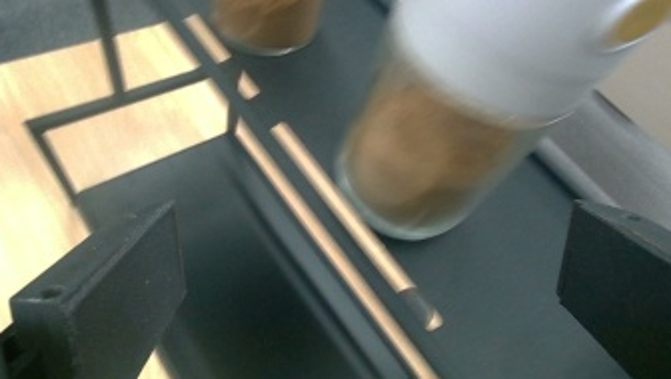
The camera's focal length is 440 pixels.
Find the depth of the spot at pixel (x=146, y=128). Estimated at 19.9 inches.
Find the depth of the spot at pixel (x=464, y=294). Estimated at 14.1 inches.
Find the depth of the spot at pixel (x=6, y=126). Estimated at 19.3 inches.
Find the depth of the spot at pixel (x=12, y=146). Estimated at 18.9 inches.
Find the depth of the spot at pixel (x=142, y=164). Estimated at 18.9 inches.
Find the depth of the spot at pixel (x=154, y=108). Estimated at 20.7 inches.
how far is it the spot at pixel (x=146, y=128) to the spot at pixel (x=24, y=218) 6.1 inches
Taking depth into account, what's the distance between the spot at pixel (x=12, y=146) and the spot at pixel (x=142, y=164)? Straight line: 5.9 inches.
